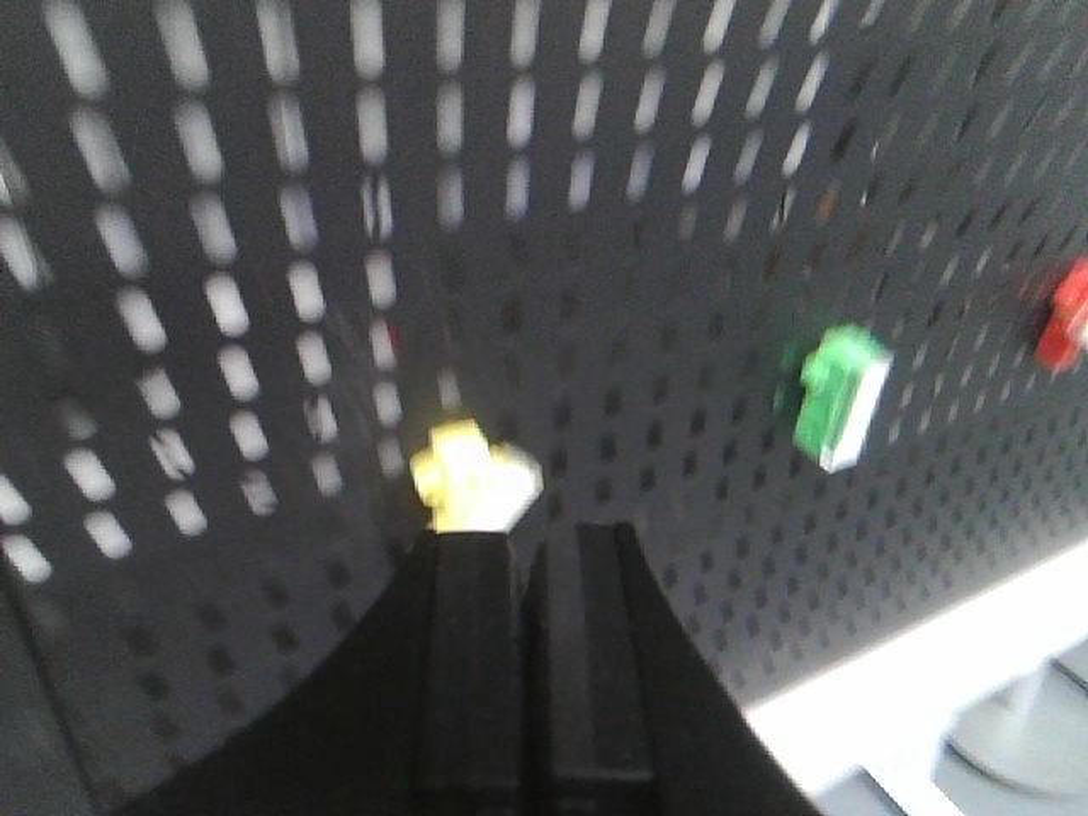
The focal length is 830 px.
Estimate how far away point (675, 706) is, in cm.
7.7
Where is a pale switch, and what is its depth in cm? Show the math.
Position in the image: (473, 483)
Opposite edges: (418, 450), (520, 518)
Size in the image = √((520 − 418)² + (518 − 450)²) = 123 px
Physical size ≈ 3.1 cm
Distance from the camera = focal length × physical size ÷ size in the image = 830 × 3.1 ÷ 123 = 20.9 cm
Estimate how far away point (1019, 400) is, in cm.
34.0
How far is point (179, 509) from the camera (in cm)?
18.7
